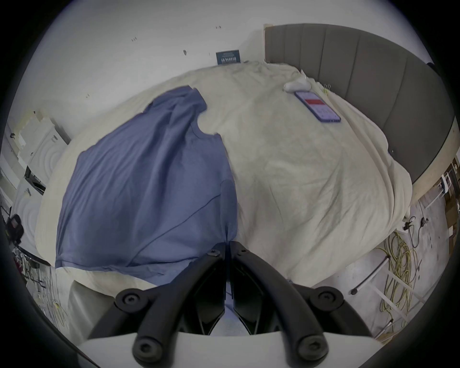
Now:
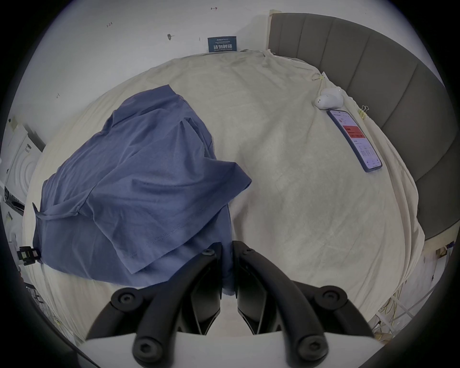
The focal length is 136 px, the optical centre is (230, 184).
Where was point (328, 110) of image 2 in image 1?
[294, 92]
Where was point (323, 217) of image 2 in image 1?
[274, 136]
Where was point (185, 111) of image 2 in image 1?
[199, 99]
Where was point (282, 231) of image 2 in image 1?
[245, 139]
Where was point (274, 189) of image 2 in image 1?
[243, 124]
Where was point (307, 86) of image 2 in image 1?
[284, 81]
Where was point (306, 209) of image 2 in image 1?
[262, 132]
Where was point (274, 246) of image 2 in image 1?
[240, 145]
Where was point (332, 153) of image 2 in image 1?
[287, 111]
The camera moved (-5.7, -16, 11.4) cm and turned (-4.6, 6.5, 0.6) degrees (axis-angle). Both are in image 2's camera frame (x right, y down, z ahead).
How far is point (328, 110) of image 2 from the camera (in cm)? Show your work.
Match in image 1: (294, 92)
Lens distortion: too large to triangulate
Depth by eye ≈ 22.9 cm
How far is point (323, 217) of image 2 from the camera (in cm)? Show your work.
Match in image 1: (274, 136)
Lens distortion: too large to triangulate
Depth by eye ≈ 14.1 cm
